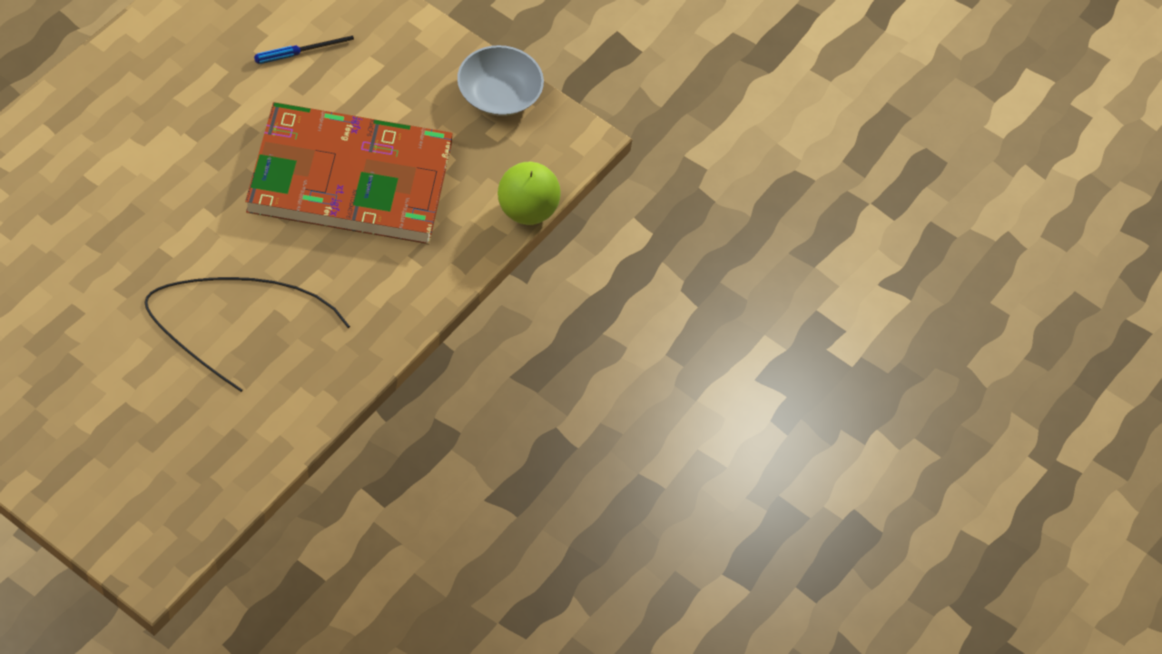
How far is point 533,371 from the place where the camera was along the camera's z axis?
3.746 m

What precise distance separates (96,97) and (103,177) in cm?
12.7

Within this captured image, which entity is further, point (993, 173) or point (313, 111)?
point (993, 173)

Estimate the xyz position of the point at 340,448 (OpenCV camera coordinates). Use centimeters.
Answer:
(-38.4, 19.4, 363.9)

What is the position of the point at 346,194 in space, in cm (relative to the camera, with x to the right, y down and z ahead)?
(-29.4, -16.6, 285.3)

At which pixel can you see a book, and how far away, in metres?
(349, 173), 2.871 metres

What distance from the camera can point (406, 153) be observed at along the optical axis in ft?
9.494

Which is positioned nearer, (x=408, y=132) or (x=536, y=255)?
(x=408, y=132)

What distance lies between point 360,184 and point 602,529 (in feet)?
3.101

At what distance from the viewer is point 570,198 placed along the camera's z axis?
2909 millimetres

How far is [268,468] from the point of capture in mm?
2667

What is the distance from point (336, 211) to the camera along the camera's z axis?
9.312ft

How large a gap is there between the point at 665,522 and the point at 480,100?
92.4cm

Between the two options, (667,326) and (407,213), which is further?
(667,326)

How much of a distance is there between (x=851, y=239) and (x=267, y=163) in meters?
1.380

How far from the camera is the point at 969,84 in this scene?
414.6 cm

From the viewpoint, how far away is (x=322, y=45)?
2995 millimetres

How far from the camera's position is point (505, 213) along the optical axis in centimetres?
285.7
